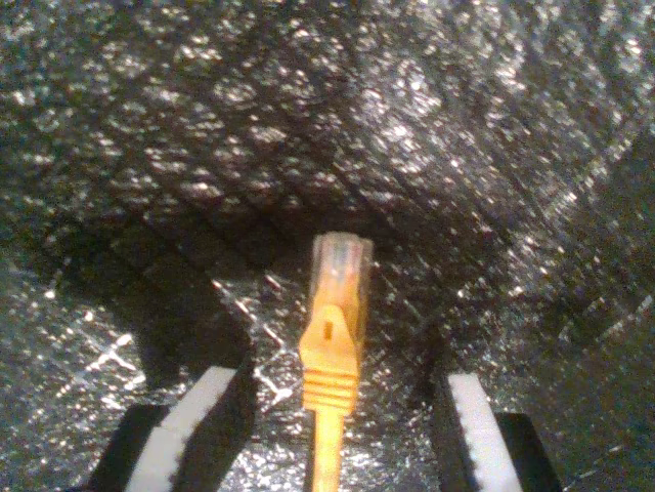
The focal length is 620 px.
**Question:** How far away from the viewer does the surface at (13, 211) sit? No need to be exact.
**Answer:** Around 0.12m.

**Question:** How far does the black mat @ (154, 154) sit from the surface at (102, 412)? No need to be exact.
**Answer:** The distance is about 0.06m.

**Question:** If I'm looking through this camera, how far away is the black mat @ (154, 154)? No need to be exact.
**Answer:** 0.12m or so.

**Question:** So how far away from us is the surface at (102, 412) in this picture? No need to be exact.
**Answer:** I'd say 0.14m.

**Question:** Depth to the surface at (24, 448), please. No need to be exact.
**Answer:** 0.14m.

